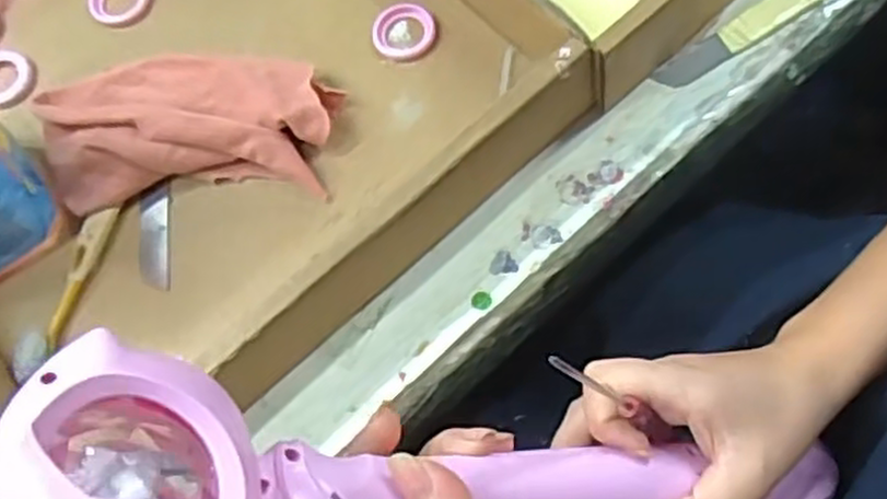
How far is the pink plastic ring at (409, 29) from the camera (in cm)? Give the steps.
Opposite edges: (371, 32), (439, 32)
Physical size ≈ 4.1 cm
Size in pixels = 439 - 371 = 68 px
Focal length ≈ 820 px
Depth = focal length × physical size / size in pixels = 820 × 4.1 / 68 = 49.4 cm
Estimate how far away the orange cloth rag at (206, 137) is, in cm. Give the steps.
Opposite edges: (40, 131), (343, 102)
Physical size ≈ 17.2 cm
Size in pixels = √((343 - 40)² + (131 - 102)²) = 304 px
Depth = focal length × physical size / size in pixels = 820 × 17.2 / 304 = 46.4 cm
